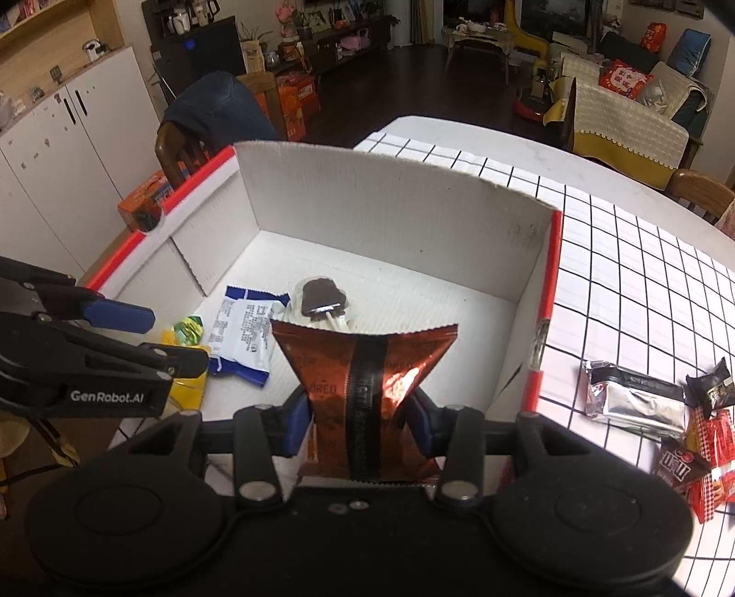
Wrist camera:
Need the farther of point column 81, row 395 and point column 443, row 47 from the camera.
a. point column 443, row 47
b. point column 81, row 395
a
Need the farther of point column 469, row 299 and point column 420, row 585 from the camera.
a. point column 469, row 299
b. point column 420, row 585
a
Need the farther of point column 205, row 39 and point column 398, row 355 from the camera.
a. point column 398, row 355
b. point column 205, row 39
b
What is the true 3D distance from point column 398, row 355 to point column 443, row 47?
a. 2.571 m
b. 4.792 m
b
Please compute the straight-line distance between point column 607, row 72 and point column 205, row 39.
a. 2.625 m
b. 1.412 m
a
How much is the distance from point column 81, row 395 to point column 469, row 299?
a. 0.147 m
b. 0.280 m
b
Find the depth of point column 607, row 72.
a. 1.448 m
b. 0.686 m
a
